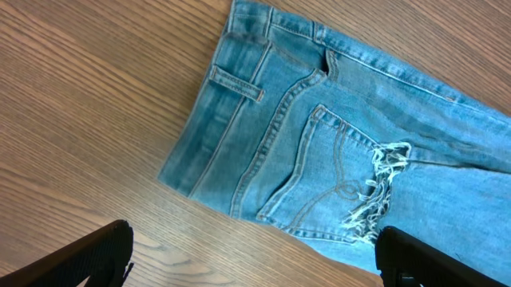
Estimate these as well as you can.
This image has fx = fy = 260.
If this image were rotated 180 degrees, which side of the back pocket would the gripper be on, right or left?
Right
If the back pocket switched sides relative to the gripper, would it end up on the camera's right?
No
